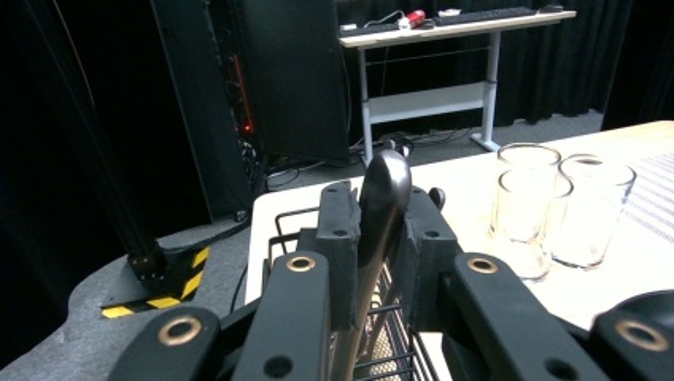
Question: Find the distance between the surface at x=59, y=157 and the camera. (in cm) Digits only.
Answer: 107.3

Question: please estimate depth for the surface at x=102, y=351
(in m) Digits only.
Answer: 1.115

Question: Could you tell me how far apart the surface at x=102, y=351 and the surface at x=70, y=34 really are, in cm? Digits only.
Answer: 100.0

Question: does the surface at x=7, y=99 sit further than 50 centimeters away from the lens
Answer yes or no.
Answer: Yes.

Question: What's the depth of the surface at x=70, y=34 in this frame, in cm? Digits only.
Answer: 102.8

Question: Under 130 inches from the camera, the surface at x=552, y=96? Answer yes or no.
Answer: Yes.

